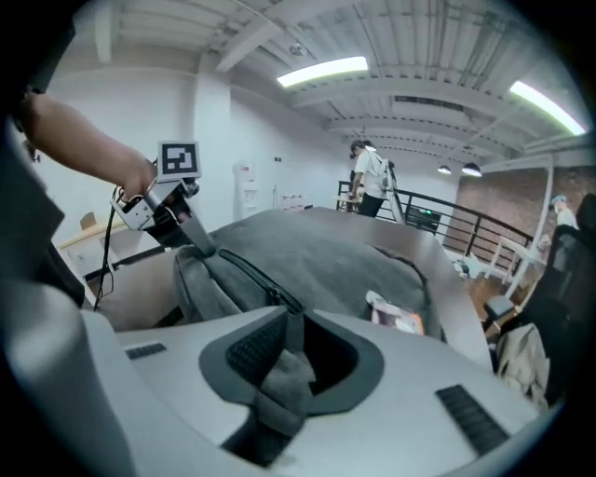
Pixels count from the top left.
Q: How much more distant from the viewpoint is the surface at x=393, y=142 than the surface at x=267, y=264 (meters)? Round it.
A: 3.61 meters
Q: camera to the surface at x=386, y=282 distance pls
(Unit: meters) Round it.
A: 0.17 meters
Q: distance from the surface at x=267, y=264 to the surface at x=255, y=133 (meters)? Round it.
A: 3.06 meters
